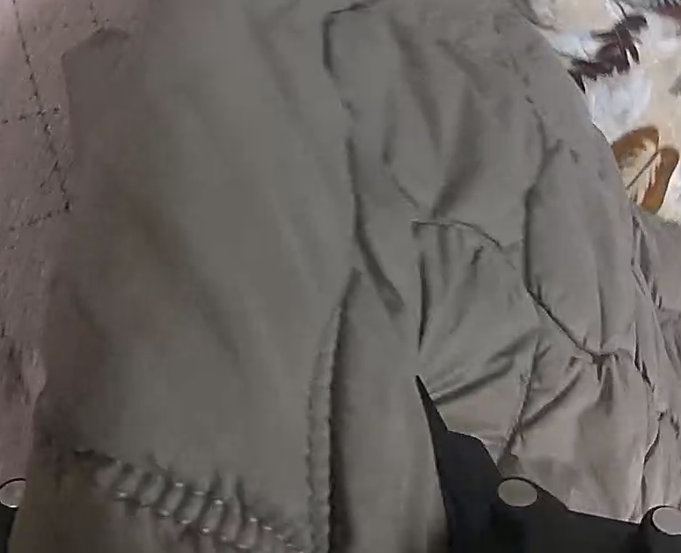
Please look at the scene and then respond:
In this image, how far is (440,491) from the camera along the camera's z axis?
86 mm

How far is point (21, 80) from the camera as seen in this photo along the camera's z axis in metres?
0.151

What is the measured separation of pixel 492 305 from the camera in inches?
5.99

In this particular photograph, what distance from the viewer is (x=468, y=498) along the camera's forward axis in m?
0.082

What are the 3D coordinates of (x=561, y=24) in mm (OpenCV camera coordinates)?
(194, -208, 398)

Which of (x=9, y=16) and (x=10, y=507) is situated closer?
(x=10, y=507)

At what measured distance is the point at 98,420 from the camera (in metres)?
0.065

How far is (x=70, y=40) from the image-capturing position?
0.169m

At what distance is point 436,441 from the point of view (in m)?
0.093

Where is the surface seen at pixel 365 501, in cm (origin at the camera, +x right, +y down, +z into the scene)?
(0.5, 3.6, 8.1)

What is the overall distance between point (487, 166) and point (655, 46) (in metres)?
0.427

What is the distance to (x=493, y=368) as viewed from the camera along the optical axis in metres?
0.151

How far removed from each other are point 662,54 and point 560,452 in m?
0.476

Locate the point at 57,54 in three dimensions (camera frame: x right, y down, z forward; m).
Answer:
(-0.100, -0.080, 0.163)

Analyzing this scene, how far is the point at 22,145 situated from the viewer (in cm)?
14.8

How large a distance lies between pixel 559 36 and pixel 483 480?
437 mm

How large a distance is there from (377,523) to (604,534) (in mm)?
38

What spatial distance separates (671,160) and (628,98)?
0.108m

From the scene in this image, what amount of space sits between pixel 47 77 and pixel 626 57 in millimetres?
490
